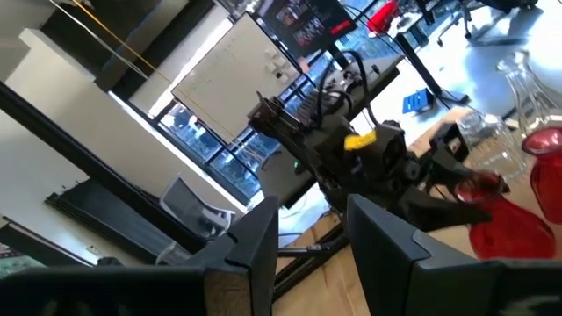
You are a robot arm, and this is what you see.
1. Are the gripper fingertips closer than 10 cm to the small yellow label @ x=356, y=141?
No.
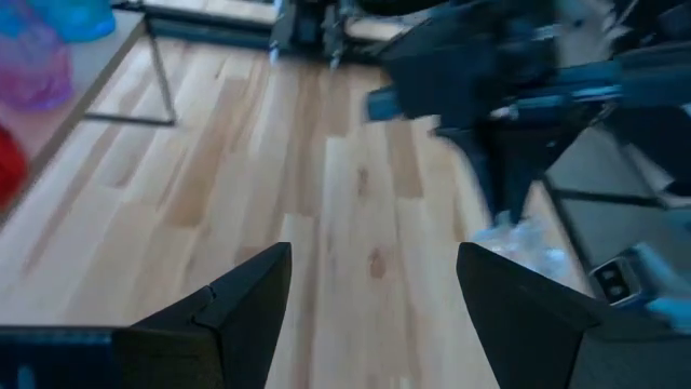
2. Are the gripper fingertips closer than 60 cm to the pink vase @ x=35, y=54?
Yes.
